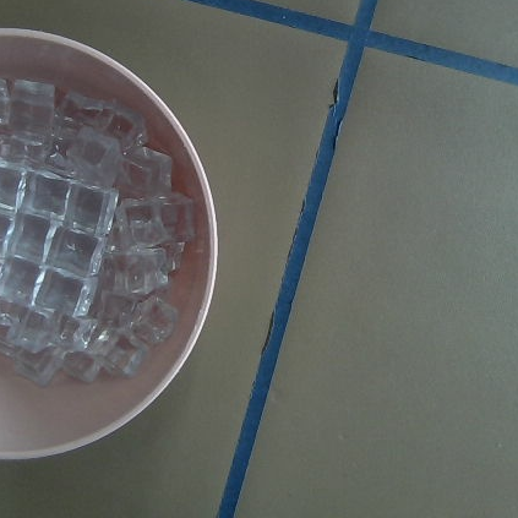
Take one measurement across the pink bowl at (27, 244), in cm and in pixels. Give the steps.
Physical size ≈ 20.1 cm
Edges: (27, 31), (27, 457)
Size in pixels = 457 - 31 = 426 px
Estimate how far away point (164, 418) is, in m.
0.358
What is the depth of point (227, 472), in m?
0.358
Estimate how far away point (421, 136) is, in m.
0.347
